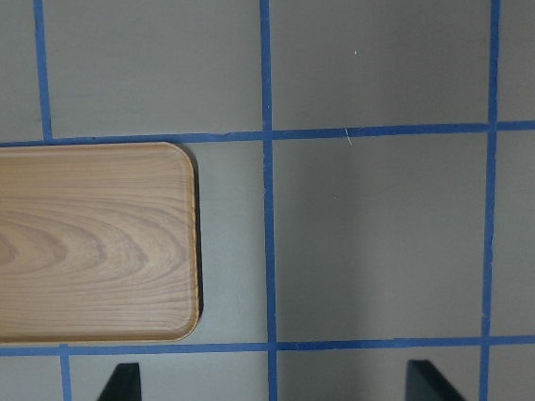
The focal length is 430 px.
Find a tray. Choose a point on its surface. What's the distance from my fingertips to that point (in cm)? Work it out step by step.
Where the fingertips would meet: at (270, 372), depth ~ 16.0 cm
Tray: at (66, 243), depth ~ 49.6 cm
Forward = object depth - fingertip depth = 49.6 - 16.0 = 33.6 cm
Right of the fingertips ~ -20.8 cm
Down from the fingertips ~ -2.5 cm
Straight-line distance = sqrt(forward**2 + right**2 + down**2) = sqrt(33.6**2 + (-20.8)**2 + (-2.5)**2) = 39.6 cm
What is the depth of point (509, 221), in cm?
48.1
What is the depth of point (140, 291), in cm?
50.0
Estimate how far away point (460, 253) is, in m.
0.486
